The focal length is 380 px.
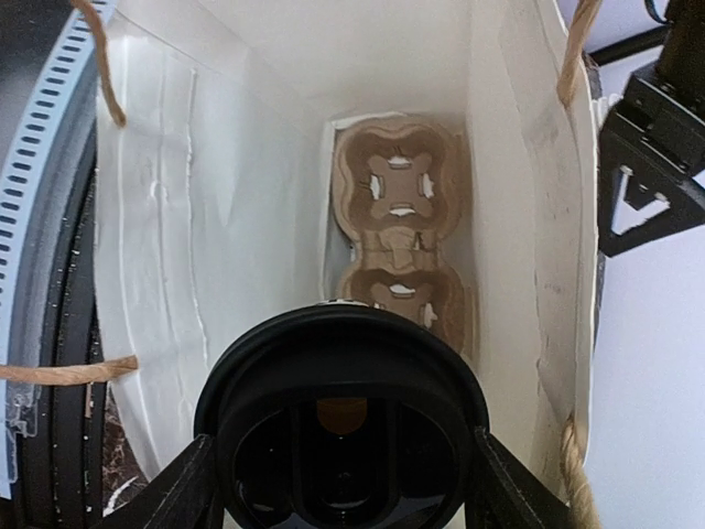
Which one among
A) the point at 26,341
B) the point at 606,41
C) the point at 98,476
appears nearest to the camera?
the point at 26,341

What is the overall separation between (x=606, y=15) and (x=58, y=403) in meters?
1.03

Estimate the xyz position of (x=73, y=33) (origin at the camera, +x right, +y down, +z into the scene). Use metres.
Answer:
(-0.233, -0.201, 0.227)

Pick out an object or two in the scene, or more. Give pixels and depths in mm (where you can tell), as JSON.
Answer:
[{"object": "cardboard carrier", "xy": [397, 237]}, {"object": "takeout coffee", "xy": [342, 441], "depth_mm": 94}]

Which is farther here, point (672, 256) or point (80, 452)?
point (672, 256)

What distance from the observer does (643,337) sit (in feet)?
1.64

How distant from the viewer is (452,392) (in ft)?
0.31

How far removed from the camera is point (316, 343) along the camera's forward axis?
0.10 m

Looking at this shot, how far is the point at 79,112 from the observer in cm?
23.7

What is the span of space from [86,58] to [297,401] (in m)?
0.33

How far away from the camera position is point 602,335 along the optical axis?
573 mm

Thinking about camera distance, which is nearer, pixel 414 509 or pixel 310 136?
pixel 414 509

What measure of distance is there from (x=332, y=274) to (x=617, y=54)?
821 mm

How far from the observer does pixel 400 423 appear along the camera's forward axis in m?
0.09

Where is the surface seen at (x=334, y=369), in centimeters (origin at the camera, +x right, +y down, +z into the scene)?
(-0.2, 2.5, 8.7)

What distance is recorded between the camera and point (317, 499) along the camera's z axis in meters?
0.09

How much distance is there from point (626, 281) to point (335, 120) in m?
0.58

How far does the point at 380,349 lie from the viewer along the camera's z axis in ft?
0.31
